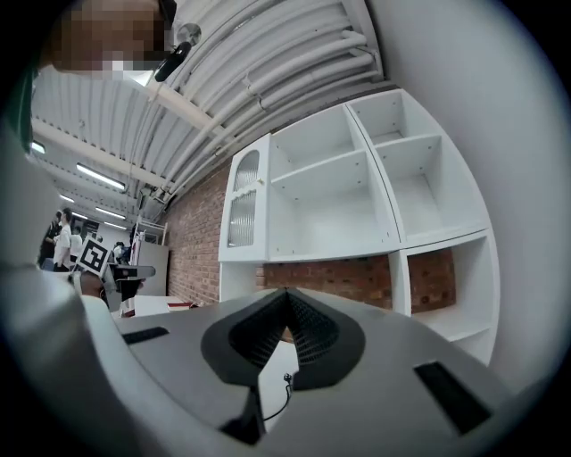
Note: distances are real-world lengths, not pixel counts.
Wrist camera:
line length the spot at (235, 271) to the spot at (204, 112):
1.9 m
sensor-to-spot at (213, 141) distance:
1.3 m
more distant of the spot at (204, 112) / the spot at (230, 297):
the spot at (204, 112)
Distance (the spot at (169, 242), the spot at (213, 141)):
2.2 m
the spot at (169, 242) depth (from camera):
2.2 m
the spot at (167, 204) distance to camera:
2.9 m
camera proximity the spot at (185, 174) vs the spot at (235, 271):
the spot at (235, 271)
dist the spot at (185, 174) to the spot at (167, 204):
2.0 m
